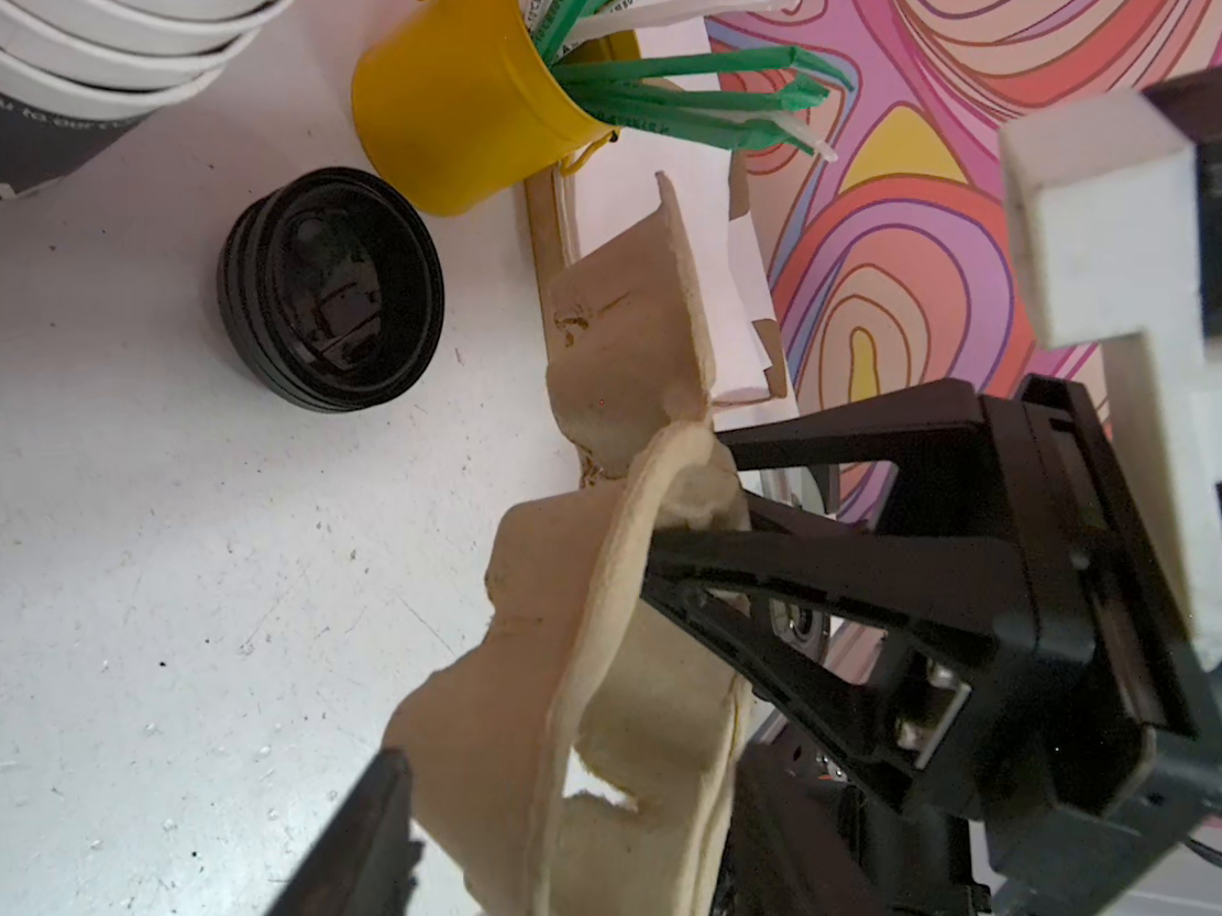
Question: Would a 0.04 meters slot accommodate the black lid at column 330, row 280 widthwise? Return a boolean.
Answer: false

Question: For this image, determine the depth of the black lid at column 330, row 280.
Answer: approximately 0.306 meters

